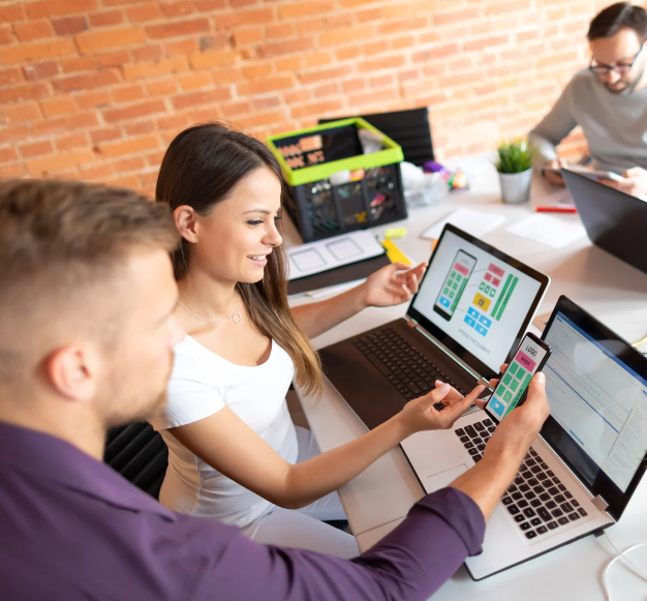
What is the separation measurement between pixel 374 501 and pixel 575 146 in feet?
10.4

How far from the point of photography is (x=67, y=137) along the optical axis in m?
2.75

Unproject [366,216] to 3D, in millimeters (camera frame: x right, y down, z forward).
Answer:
(147, -287, 1954)

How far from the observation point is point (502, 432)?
0.89 m

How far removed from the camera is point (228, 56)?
9.05 feet

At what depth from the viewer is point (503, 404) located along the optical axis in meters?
0.99

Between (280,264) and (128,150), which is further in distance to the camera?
(128,150)

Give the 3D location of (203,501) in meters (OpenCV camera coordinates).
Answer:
(-0.26, 0.43, 1.22)

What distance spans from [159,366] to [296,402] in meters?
1.14

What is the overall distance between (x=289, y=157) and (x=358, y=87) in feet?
3.78

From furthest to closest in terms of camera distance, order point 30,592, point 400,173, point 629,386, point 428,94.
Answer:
point 428,94, point 400,173, point 629,386, point 30,592

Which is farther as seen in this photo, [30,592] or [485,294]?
[485,294]

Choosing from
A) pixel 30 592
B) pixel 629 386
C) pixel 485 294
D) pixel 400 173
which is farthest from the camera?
pixel 400 173

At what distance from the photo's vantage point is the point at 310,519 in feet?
3.77

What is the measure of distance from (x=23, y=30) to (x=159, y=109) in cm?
64

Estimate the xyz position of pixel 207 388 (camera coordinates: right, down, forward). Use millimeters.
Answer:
(-216, 163, 1059)

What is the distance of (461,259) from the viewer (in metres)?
1.29

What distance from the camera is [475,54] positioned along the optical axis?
3051mm

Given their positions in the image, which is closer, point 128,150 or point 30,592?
point 30,592

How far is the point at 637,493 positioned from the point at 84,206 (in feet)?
2.99

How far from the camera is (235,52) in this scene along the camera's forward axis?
276 cm

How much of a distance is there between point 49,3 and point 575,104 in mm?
2236

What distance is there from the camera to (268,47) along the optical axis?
2.79 m
